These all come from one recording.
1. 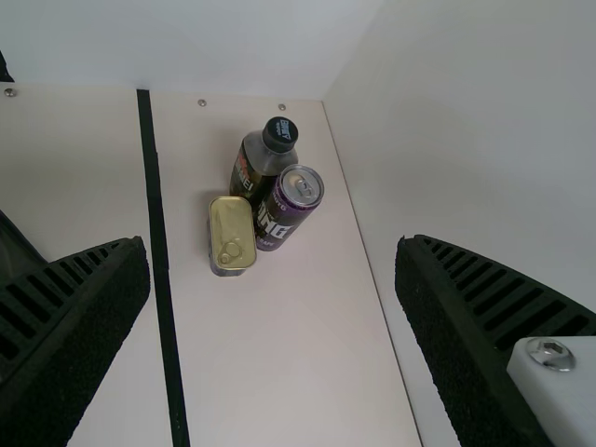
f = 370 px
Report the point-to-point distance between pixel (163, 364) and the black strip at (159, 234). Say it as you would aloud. seventeen centimetres
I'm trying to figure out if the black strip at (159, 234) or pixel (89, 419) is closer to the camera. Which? pixel (89, 419)
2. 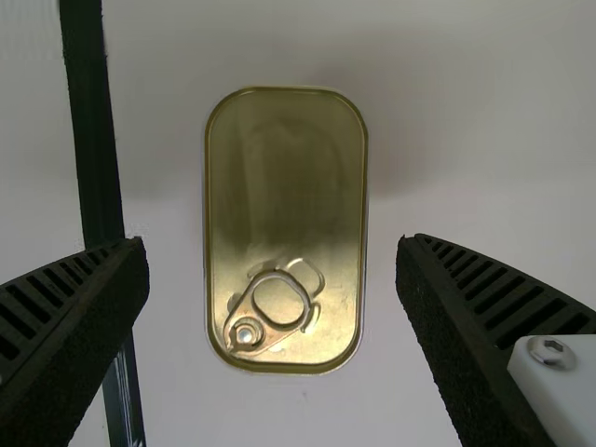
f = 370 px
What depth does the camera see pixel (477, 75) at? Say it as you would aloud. sixteen centimetres
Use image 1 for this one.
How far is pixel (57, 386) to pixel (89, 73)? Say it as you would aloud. fifty-seven centimetres
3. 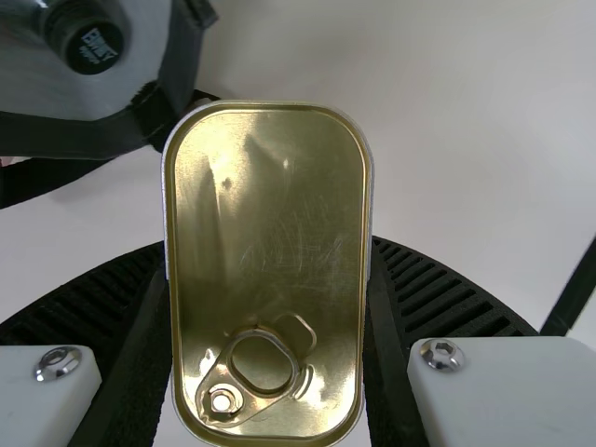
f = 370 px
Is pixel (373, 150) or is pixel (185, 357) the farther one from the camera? pixel (373, 150)
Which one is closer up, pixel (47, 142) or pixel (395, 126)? pixel (47, 142)
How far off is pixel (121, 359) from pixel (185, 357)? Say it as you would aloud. three centimetres
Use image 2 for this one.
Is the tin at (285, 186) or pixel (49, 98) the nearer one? the tin at (285, 186)
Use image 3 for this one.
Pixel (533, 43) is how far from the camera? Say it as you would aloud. twenty-six centimetres
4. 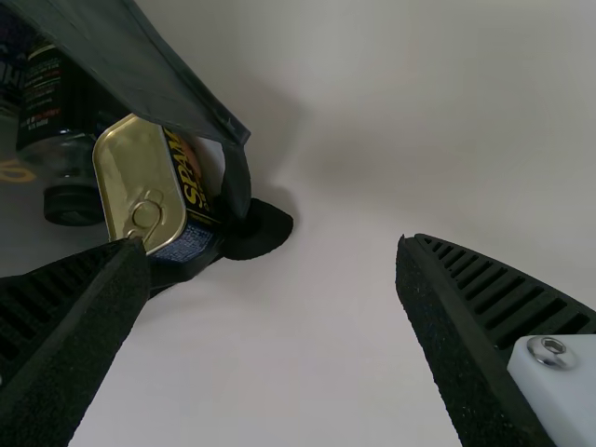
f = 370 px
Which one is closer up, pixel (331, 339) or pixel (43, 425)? pixel (43, 425)
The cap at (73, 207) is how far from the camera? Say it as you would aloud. twenty-five centimetres
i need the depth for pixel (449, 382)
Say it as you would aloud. eight centimetres
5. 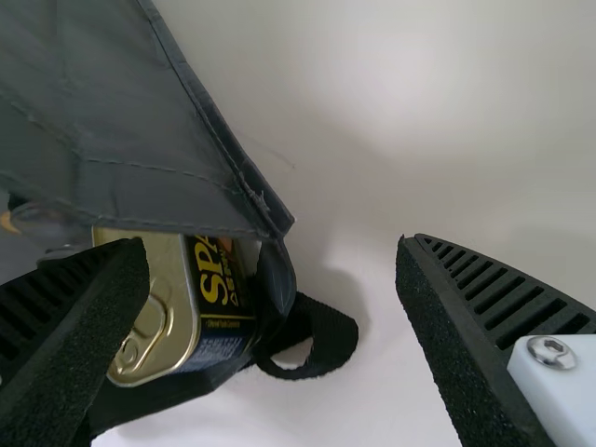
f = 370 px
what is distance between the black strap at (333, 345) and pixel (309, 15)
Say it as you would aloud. nineteen centimetres
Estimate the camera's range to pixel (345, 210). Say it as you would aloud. eighteen centimetres
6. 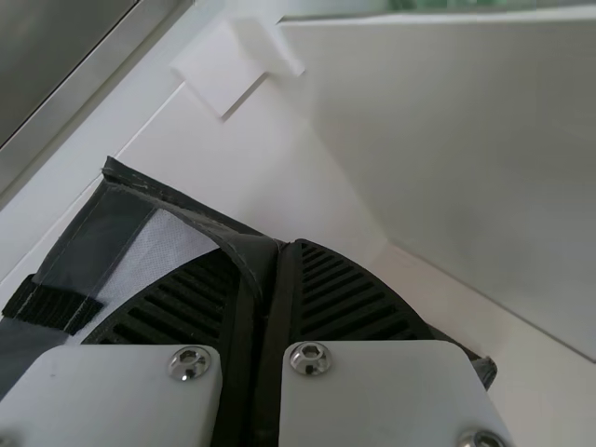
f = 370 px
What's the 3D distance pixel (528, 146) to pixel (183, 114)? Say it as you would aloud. twenty-nine centimetres
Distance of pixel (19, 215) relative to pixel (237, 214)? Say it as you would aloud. twenty-four centimetres
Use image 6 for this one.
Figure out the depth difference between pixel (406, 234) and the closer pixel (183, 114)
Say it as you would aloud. seventeen centimetres
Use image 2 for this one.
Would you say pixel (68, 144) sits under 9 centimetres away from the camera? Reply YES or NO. NO
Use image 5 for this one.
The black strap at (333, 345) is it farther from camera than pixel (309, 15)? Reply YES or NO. NO
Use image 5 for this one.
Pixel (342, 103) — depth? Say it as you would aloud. nineteen centimetres
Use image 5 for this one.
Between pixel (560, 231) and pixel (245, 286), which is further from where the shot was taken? pixel (245, 286)
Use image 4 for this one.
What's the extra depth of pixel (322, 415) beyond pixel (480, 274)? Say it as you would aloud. twelve centimetres
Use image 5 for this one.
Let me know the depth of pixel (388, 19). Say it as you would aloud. nineteen centimetres
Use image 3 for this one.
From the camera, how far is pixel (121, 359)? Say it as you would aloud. seven centimetres
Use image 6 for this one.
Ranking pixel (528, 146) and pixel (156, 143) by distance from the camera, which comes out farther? pixel (156, 143)
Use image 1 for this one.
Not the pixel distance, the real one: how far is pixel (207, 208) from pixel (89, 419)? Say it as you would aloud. twenty-nine centimetres
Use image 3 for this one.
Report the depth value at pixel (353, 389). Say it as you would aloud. ten centimetres
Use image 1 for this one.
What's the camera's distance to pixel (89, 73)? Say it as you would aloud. fifty-two centimetres
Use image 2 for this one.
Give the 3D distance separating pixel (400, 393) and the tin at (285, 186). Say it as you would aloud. thirteen centimetres
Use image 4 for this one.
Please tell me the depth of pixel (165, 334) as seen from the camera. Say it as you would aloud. twenty-six centimetres
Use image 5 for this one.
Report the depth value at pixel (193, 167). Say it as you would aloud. thirteen centimetres
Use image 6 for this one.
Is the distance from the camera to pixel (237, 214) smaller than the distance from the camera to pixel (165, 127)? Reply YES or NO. NO
